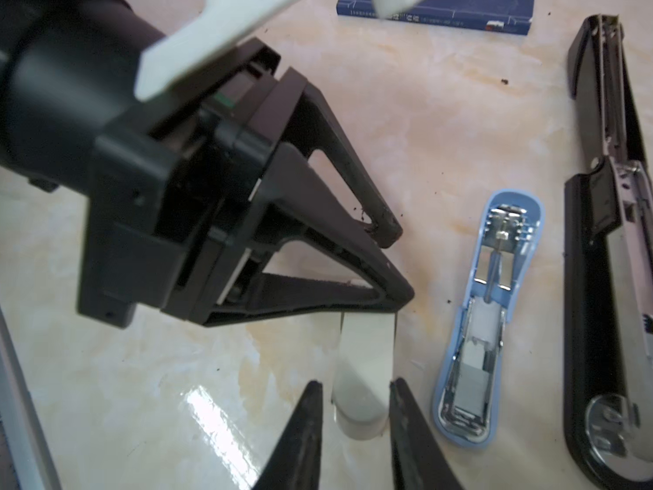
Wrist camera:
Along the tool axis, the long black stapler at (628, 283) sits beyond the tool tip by 5 centimeters.
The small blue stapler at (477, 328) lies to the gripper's right.
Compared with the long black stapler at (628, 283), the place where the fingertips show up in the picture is lower.
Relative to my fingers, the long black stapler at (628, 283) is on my right.
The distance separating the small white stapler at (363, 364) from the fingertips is 2 centimeters.
